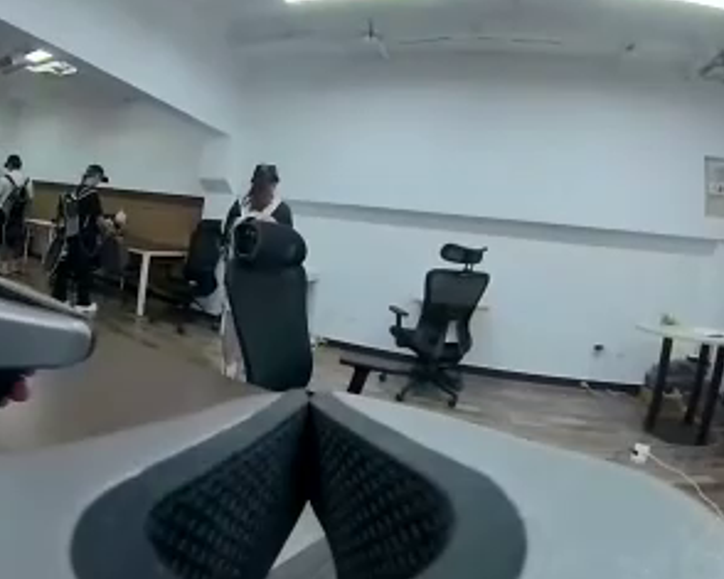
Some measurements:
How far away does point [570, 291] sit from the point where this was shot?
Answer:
311.0 centimetres.
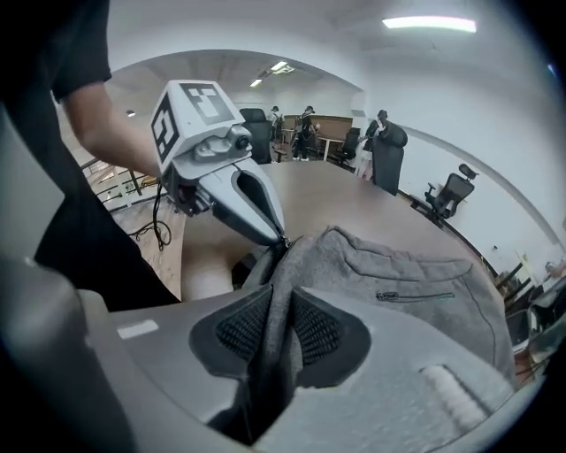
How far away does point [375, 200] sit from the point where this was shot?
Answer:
44.4 centimetres.
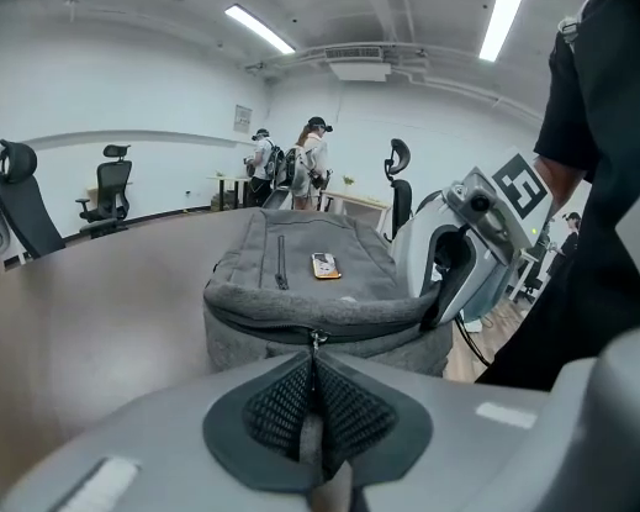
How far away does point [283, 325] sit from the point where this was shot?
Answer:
12.6 centimetres.
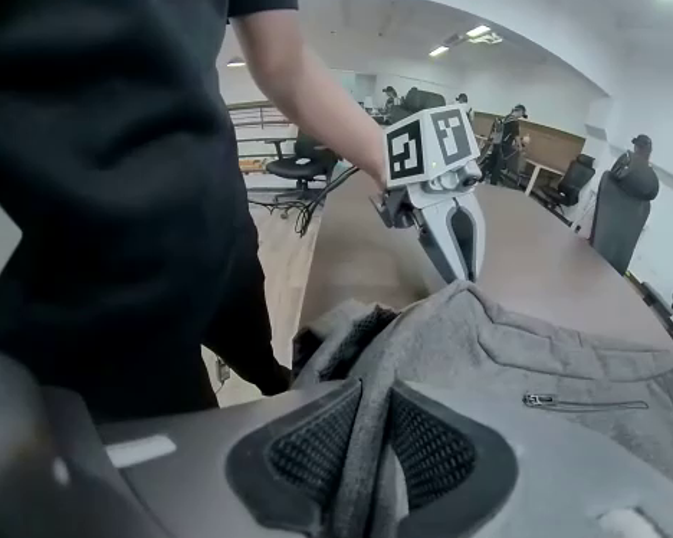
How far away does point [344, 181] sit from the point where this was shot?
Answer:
58.4 centimetres.
